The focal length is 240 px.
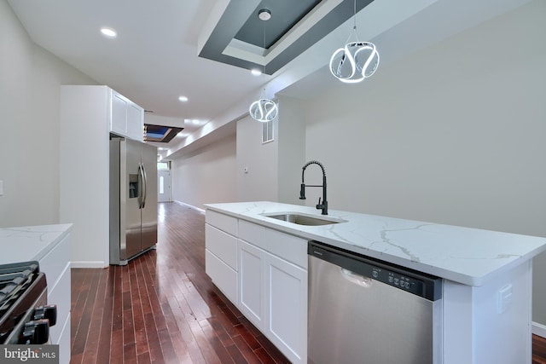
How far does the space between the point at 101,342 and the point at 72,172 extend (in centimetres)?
242

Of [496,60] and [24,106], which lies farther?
[24,106]

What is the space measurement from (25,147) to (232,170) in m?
4.45

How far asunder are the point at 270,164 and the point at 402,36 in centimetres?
255

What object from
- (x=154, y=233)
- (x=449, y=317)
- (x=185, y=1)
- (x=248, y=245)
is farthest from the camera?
(x=154, y=233)

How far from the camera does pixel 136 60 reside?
3.37 m

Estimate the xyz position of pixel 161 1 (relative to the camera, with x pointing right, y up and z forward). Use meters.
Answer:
(-1.06, 1.72, 2.28)

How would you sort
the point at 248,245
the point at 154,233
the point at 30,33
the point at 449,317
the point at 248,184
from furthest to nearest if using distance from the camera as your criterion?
the point at 248,184, the point at 154,233, the point at 30,33, the point at 248,245, the point at 449,317

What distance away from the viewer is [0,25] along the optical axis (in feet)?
6.93

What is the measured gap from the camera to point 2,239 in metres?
1.28

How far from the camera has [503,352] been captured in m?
0.92

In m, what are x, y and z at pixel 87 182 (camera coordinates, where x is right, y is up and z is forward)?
(-2.51, 0.00, 3.25)

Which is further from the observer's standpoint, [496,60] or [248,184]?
[248,184]

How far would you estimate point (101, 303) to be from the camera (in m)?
2.34

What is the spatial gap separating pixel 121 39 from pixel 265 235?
299cm

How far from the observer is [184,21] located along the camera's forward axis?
258cm

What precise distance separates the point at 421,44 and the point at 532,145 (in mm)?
1349

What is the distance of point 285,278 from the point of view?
4.91 feet

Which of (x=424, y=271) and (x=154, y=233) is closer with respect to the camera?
(x=424, y=271)

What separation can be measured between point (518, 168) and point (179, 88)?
472 centimetres

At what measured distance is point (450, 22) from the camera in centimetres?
211

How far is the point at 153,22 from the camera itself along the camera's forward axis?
8.47ft

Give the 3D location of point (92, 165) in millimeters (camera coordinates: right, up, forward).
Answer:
(-2442, 219, 3248)
